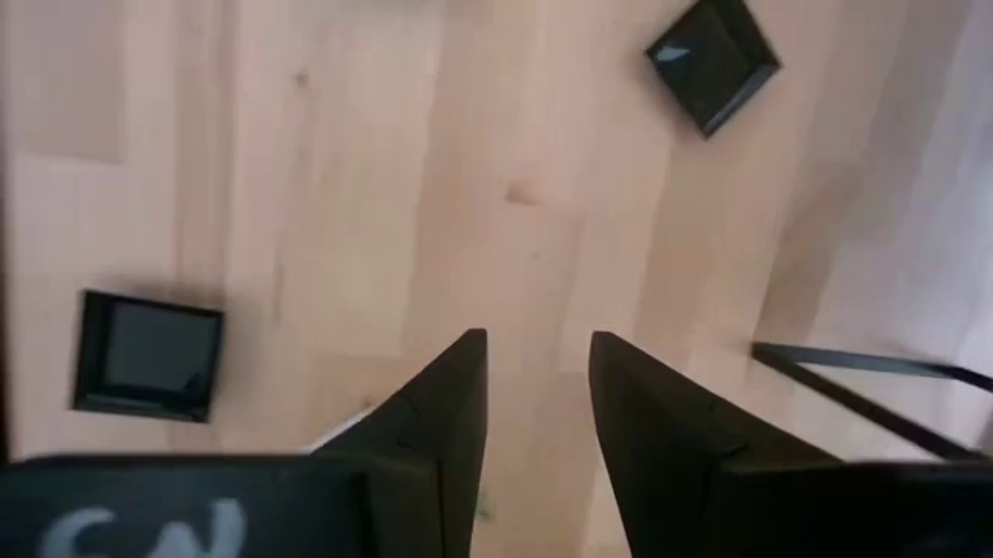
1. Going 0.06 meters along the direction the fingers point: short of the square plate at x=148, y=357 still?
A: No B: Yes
B
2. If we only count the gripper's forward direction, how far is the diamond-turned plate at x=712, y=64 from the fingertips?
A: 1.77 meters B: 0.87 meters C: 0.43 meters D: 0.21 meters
D
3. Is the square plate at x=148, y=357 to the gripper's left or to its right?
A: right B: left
B
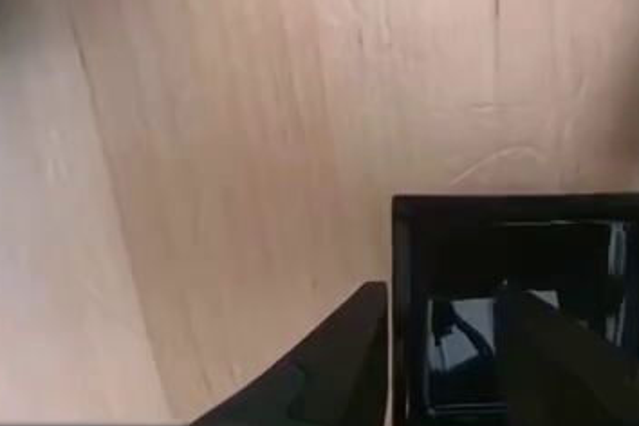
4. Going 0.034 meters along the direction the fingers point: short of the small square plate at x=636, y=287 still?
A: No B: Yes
A
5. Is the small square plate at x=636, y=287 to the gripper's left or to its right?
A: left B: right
B
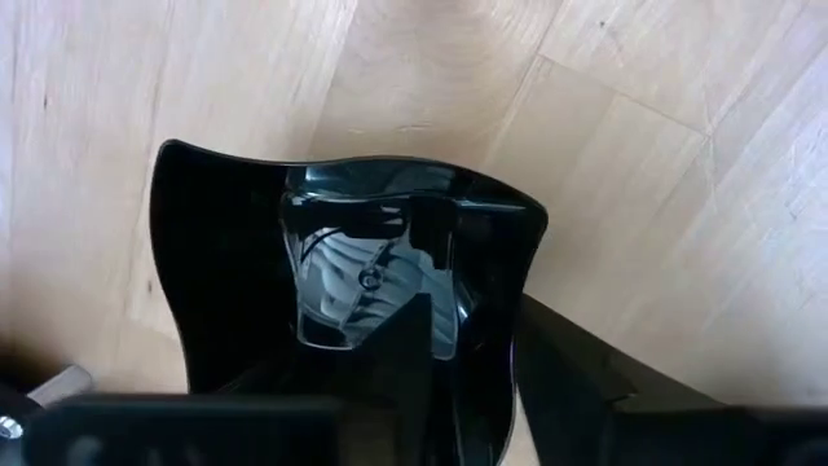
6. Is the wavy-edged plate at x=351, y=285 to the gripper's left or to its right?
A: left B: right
A
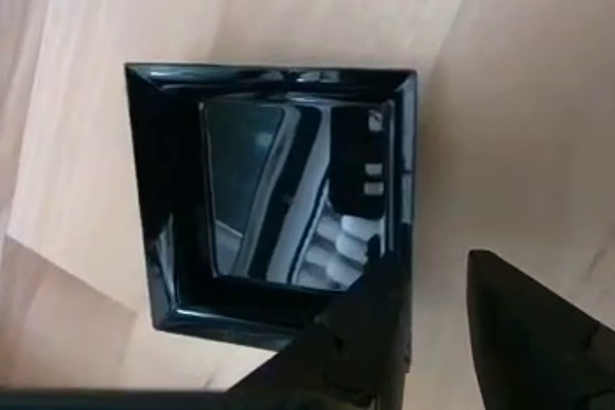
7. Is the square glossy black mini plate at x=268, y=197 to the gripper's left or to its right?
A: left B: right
A
